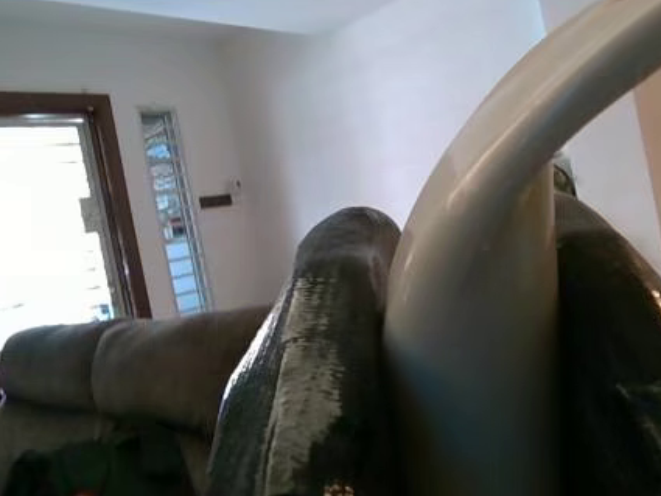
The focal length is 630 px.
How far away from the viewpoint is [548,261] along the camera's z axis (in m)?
0.064

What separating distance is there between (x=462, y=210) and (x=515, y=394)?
2.0 centimetres

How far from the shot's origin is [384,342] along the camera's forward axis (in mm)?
71

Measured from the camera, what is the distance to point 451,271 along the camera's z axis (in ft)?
0.202

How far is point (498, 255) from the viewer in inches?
2.37

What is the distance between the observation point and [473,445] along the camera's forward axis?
0.066 metres

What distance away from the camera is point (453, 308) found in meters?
0.063

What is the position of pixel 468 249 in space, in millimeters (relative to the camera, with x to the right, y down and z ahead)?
(13, 0, 60)

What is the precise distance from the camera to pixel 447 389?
6.6cm

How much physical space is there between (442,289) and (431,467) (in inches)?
0.79

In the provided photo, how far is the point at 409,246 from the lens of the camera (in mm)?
66

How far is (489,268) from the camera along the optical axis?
2.38 inches

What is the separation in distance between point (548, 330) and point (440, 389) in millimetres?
13

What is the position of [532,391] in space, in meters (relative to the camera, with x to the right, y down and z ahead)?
(0.021, 0.015, 0.064)

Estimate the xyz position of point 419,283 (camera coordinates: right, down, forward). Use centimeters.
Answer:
(0.9, 0.4, 6.5)
